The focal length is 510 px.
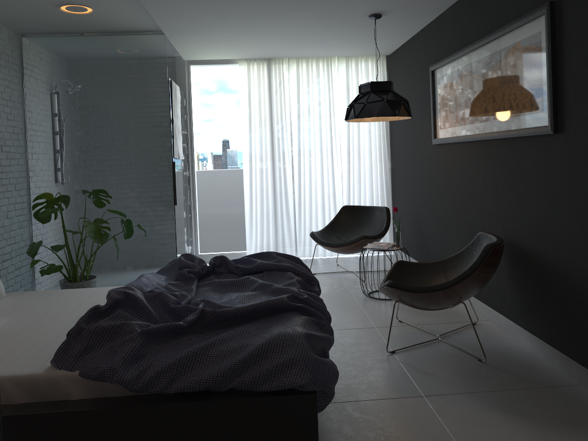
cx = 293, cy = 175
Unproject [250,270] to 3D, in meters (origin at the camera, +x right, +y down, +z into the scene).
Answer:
(-0.26, 0.57, 3.05)

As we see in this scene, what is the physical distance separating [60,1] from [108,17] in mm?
520

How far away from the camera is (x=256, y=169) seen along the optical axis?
626 cm

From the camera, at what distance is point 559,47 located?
277 centimetres

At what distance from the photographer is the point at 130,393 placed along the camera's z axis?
79.7 inches

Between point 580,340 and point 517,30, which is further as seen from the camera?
point 517,30

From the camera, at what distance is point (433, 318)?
12.6 ft

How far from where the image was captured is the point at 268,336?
2112mm

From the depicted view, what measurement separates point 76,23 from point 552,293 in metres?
4.35

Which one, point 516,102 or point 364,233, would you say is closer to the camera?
point 516,102

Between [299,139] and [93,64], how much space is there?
2.47 m

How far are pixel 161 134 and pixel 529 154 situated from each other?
3.38 m

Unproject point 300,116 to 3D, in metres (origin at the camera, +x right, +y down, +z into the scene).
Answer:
(0.08, -0.73, 6.30)

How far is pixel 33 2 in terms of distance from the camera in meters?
3.97

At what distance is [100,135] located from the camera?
500 centimetres

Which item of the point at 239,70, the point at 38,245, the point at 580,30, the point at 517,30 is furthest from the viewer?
the point at 239,70

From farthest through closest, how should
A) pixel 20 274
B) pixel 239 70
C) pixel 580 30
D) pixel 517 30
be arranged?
1. pixel 239 70
2. pixel 20 274
3. pixel 517 30
4. pixel 580 30

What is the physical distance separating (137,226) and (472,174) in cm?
297

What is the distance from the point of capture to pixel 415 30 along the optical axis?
16.6 feet

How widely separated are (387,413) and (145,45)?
13.1 ft

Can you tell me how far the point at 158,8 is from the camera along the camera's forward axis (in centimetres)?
402

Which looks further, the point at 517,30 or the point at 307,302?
the point at 517,30

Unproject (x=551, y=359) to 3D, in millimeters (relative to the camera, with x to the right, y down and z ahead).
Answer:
(1496, 1069, 2946)
